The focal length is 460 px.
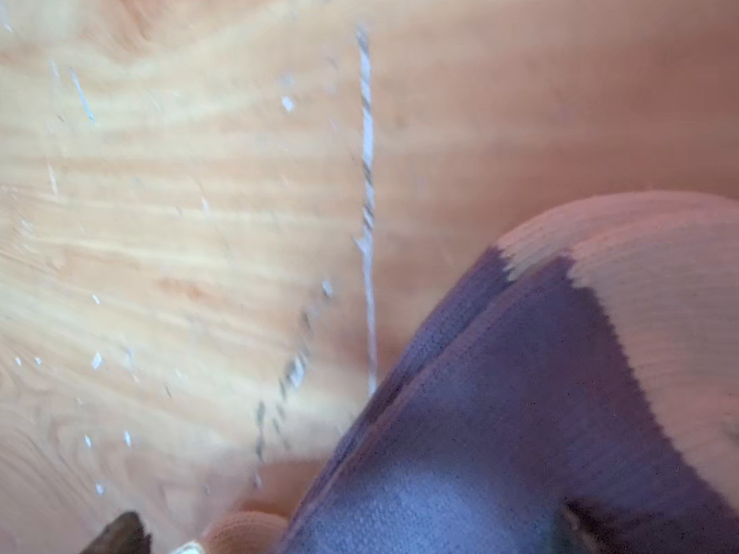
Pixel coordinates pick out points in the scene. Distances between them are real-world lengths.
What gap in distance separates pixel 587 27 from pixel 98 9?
0.188 metres

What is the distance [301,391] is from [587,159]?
0.092m

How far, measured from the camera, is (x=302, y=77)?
13.4 cm

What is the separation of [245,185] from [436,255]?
0.220 ft

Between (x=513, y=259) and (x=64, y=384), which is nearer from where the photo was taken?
(x=513, y=259)

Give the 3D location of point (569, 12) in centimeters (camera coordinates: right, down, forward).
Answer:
(4.3, -5.3, 10.1)

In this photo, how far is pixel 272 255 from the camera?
0.458 feet

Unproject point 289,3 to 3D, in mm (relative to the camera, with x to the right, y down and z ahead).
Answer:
(-24, -77, 136)

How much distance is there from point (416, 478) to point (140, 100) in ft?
0.518

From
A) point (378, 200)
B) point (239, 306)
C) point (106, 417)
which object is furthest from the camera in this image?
point (106, 417)

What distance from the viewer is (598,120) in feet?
0.322

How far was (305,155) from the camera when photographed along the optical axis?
0.134 meters

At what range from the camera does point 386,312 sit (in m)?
0.121

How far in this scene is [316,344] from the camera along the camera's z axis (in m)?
0.132

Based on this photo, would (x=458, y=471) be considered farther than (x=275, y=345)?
No

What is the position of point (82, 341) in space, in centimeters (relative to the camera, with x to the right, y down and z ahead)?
(-12.0, 2.5, 18.8)

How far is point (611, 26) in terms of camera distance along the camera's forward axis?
9.7cm

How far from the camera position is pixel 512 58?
106 mm

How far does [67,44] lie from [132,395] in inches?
5.73

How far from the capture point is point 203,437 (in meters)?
0.153

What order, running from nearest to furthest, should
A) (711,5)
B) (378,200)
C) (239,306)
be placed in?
(711,5) → (378,200) → (239,306)

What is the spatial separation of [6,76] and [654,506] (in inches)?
11.84

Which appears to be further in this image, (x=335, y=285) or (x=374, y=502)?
(x=335, y=285)
